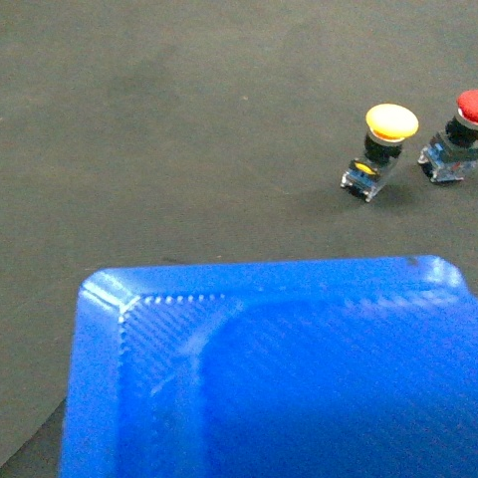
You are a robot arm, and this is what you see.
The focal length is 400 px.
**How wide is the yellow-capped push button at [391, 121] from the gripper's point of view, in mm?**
Roughly 39 mm.

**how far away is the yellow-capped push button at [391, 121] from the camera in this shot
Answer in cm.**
31.8 cm or so.

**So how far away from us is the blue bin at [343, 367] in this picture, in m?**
About 0.062 m.

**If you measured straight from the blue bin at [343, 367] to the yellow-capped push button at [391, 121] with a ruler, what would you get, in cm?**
Roughly 31.0 cm in a straight line.

